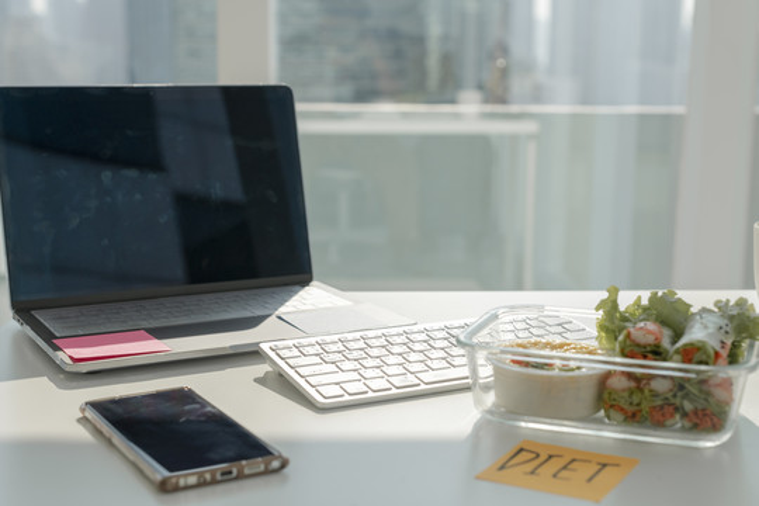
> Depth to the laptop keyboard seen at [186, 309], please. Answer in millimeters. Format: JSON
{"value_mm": 1270}
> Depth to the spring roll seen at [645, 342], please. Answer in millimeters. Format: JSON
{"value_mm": 1005}
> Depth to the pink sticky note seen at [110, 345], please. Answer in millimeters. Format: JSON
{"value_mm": 1148}
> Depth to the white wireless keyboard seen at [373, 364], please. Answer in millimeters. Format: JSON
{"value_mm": 1109}
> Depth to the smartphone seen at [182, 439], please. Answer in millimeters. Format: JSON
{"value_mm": 962}
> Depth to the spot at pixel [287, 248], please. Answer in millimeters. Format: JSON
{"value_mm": 1381}
